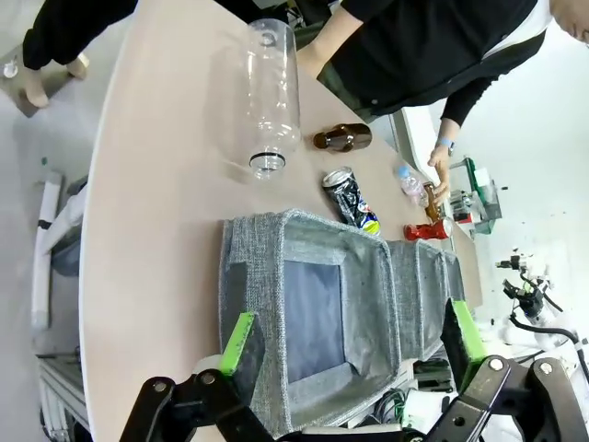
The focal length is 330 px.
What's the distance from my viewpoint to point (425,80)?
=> 0.73 metres
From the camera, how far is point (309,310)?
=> 0.45 metres
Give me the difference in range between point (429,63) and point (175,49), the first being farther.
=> 0.34 metres
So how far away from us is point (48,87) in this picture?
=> 0.83 metres
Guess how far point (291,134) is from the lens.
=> 0.38 metres
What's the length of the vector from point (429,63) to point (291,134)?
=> 0.53 metres
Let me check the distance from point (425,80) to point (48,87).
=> 1.16 metres
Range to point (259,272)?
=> 0.30 metres
